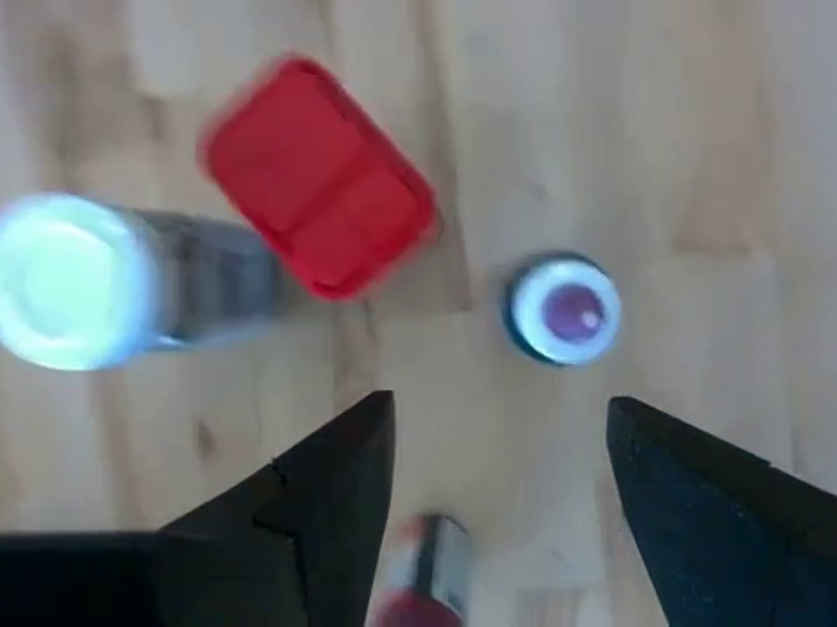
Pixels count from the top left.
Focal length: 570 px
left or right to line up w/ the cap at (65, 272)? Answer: Left.
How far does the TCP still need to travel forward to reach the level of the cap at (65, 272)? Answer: Approx. 4 cm.
